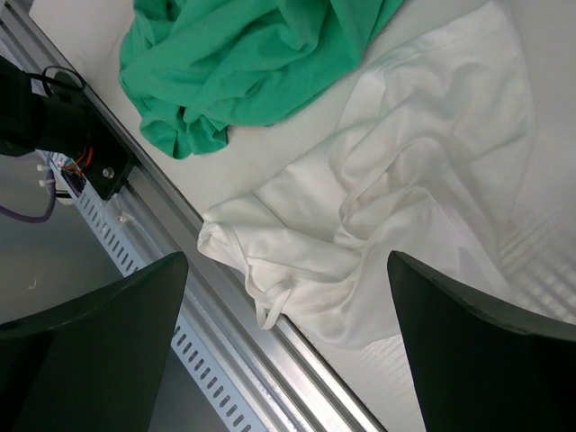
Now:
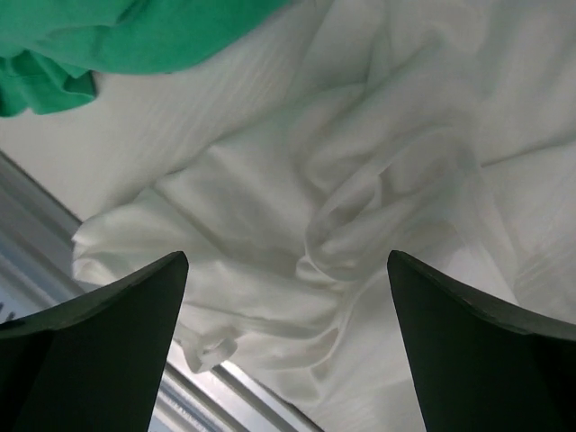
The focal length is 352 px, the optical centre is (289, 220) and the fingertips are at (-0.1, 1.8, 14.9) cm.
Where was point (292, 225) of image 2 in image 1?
[332, 208]
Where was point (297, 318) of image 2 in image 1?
[331, 268]
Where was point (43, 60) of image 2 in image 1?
[205, 122]
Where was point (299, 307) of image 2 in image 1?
[333, 260]
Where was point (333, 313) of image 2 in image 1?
[354, 265]
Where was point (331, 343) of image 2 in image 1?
[352, 285]
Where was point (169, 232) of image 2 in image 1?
[257, 215]
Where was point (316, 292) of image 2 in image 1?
[345, 252]
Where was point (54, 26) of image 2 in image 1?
[216, 98]
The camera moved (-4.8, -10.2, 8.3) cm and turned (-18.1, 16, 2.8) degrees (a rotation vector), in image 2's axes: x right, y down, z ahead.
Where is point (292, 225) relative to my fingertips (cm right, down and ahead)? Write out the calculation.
In image 1: (332, 208)
Lens distortion: small
Corrected for the turn = (332, 208) rotated by (18.1, -16, -2.8) degrees = (228, 91)
Parallax in y = 91 - 225 = -134 px
Pixels from centre = 91 - 220 = -129 px
Depth = (focal length * move down - pixels from centre * move ahead) / parallax = (352 * (-10.2) - (-129) * 8.3) / (-134) = (-3590.4 - (-1070.7)) / (-134) = -2519.7 / (-134) = 18.8 cm
Right of the camera = (x - centre x) * depth / focal length = (292 - 289) * 18.8 / 352 = 0.2 cm
Down from the camera = (y - centre y) * depth / focal length = (225 - 220) * 18.8 / 352 = 0.3 cm
From the fingertips = (right, down, depth) - fingertips = (0.2, 0.3, 18.8) - (-0.1, 1.8, 14.9) = (0.3, -1.5, 3.9) cm
Between the fingers? no
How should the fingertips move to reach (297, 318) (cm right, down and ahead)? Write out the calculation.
In image 1: (331, 268)
Lens distortion: small
Corrected for the turn = (331, 268) rotated by (18.1, -16, -2.8) degrees = (231, 155)
Parallax in y = 155 - 318 = -163 px
Pixels from centre = 155 - 220 = -65 px
Depth = (focal length * move down - pixels from centre * move ahead) / parallax = (352 * (-10.2) - (-65) * 8.3) / (-163) = (-3590.4 - (-539.5)) / (-163) = -3050.9 / (-163) = 18.7 cm
Right of the camera = (x - centre x) * depth / focal length = (297 - 289) * 18.7 / 352 = 0.4 cm
Down from the camera = (y - centre y) * depth / focal length = (318 - 220) * 18.7 / 352 = 5.2 cm
From the fingertips = (right, down, depth) - fingertips = (0.4, 5.2, 18.7) - (-0.1, 1.8, 14.9) = (0.5, 3.4, 3.8) cm
Between the fingers? no
